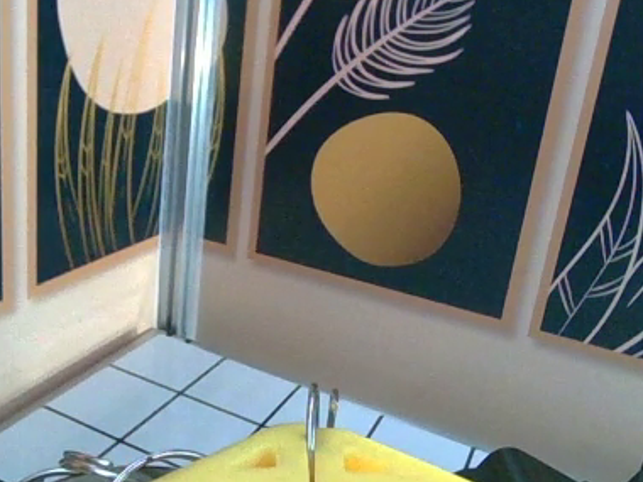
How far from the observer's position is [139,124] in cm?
75.9

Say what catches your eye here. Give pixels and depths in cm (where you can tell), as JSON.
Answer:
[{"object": "aluminium corner post", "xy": [192, 63], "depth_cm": 78.6}, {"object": "keyring", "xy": [313, 410]}]

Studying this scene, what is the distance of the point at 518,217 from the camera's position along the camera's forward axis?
71.6cm

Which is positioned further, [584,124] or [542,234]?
[542,234]

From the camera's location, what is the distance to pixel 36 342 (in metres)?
0.69

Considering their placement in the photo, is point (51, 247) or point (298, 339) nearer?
point (51, 247)

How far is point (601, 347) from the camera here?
2.355 feet

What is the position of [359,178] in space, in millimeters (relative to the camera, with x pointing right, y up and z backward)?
(43, 72, -772)

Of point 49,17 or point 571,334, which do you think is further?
point 571,334

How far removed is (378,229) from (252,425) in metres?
0.26

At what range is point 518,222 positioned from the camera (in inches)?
28.24

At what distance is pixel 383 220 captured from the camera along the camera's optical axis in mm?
776

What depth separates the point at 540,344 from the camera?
2.435 feet

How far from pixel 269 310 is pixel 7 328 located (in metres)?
0.33

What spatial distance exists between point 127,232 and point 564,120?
50.1 centimetres

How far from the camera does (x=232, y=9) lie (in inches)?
30.49

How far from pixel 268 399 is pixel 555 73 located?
45.3cm

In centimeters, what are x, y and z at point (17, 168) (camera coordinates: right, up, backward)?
(-28.1, 6.7, -60.6)
